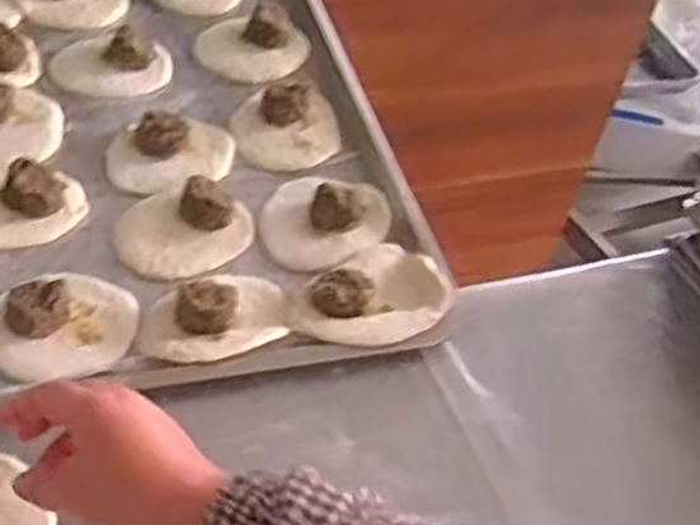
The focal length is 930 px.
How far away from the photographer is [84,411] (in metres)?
0.452

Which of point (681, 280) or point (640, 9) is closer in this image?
point (681, 280)

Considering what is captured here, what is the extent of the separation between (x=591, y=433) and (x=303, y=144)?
331 millimetres

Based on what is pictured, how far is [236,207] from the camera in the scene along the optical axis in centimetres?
72.0

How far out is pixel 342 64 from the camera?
847 mm

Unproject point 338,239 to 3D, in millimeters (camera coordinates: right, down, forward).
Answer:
(-10, -18, 711)

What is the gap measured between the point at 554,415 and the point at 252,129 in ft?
1.129

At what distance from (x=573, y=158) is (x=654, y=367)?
657 millimetres

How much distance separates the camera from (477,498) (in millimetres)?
587

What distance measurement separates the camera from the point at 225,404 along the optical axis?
0.596 m

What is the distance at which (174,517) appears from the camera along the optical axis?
428 mm

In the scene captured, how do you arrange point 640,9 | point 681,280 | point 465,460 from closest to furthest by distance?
point 465,460 < point 681,280 < point 640,9

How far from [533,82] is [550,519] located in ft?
2.451

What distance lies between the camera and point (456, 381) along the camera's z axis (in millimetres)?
653

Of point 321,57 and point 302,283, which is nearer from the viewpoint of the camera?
point 302,283

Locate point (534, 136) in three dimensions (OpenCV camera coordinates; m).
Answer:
(0.245, -0.168, 1.281)

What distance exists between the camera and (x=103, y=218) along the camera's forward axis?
69.5 cm

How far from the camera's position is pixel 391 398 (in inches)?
24.85

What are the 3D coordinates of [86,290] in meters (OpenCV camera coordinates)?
(-0.187, 0.020, 0.643)

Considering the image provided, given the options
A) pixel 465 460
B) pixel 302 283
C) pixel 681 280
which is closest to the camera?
pixel 465 460

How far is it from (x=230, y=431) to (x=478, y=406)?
0.568 ft

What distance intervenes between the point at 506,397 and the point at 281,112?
310 mm

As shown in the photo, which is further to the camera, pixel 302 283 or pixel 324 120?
pixel 324 120
